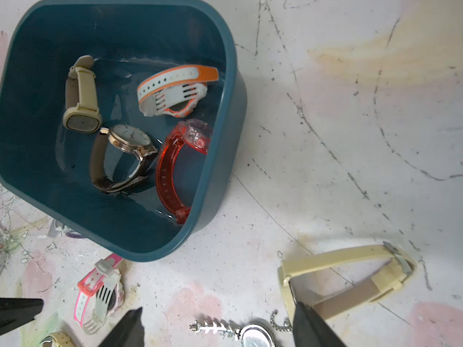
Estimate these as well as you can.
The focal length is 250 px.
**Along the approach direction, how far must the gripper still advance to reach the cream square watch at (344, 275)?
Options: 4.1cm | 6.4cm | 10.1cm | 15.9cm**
6.4cm

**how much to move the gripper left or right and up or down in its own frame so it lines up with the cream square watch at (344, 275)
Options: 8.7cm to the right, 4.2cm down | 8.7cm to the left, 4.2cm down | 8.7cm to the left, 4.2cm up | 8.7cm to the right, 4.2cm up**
8.7cm to the right, 4.2cm down

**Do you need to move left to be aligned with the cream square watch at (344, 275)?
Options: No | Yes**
No

